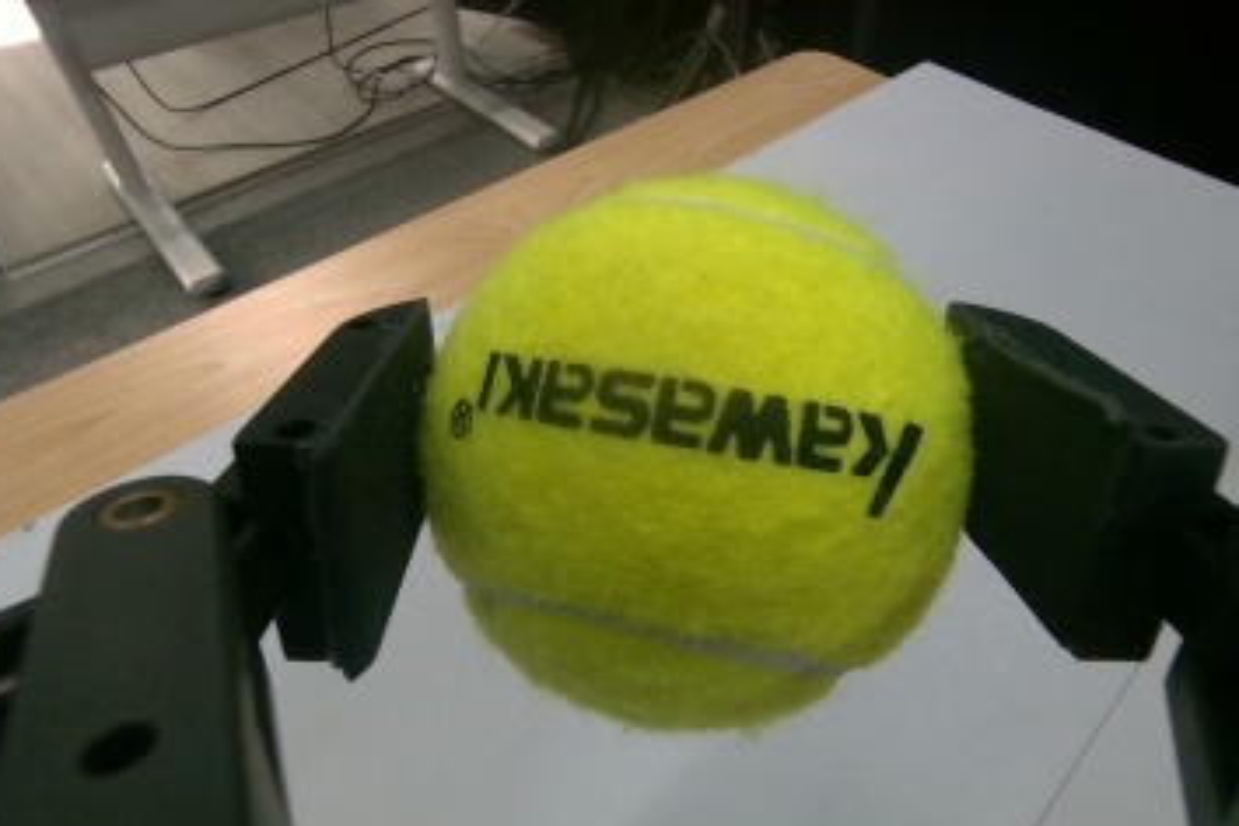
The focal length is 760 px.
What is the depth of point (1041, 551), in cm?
8.9
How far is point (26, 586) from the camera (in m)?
0.256
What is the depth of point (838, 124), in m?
0.489
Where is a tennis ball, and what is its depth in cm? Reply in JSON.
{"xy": [694, 428], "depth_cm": 8.1}
